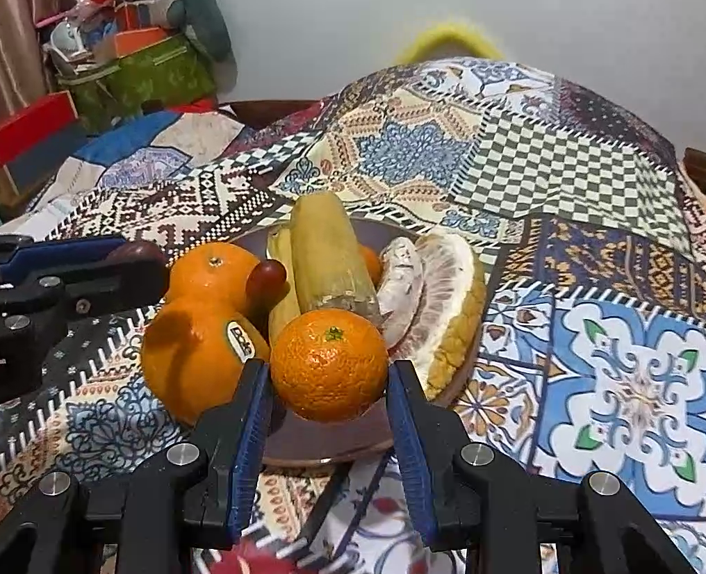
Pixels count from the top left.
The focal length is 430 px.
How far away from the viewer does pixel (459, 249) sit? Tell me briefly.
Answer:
It's 251 mm away.
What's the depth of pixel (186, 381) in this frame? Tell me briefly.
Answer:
The camera is 170 mm from pixel (186, 381).
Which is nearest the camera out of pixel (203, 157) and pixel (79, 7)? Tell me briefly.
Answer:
Pixel (203, 157) is in front.
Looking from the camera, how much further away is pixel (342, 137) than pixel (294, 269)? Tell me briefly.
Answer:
Just about 226 mm.
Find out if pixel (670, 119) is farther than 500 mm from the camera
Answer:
yes
